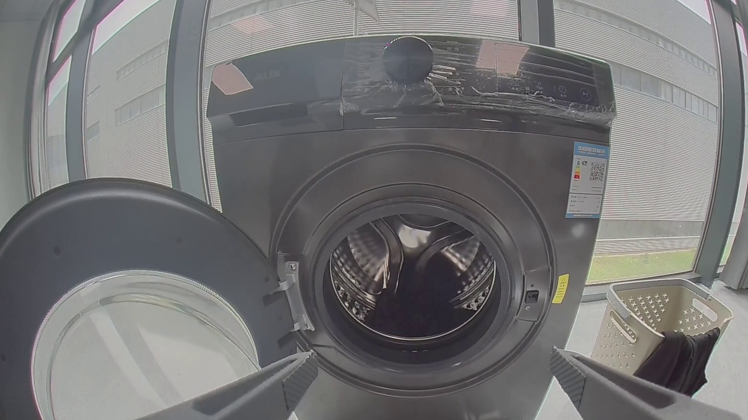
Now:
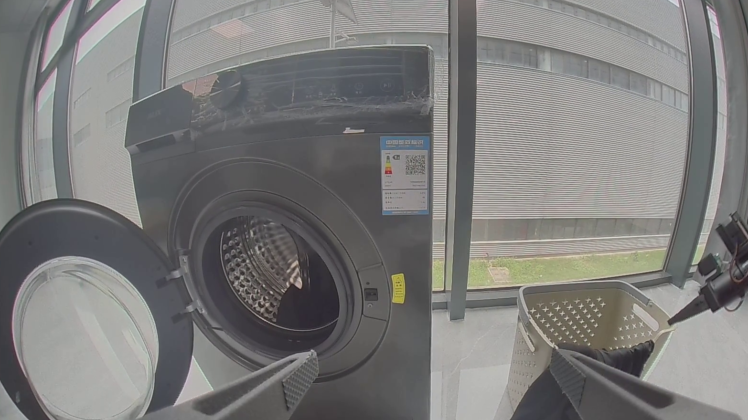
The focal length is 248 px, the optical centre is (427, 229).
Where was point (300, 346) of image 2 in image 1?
[430, 356]
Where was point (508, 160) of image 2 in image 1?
hidden
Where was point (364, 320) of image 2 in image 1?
[516, 323]
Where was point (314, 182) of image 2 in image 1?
[506, 180]
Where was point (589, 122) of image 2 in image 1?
[639, 130]
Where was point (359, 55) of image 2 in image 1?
[557, 58]
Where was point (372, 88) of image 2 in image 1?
[573, 93]
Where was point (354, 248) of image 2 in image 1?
[529, 250]
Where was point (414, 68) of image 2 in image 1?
[602, 81]
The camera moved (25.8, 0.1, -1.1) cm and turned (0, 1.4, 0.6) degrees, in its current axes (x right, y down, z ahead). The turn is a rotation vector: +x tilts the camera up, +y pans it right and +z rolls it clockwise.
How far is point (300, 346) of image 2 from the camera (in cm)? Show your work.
Same point in image 1: (430, 356)
Lens distortion: too large to triangulate
Estimated depth ≈ 44.7 cm
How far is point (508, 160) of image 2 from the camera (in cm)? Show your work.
Same point in image 1: hidden, so can't triangulate
Estimated depth ≈ 100.1 cm
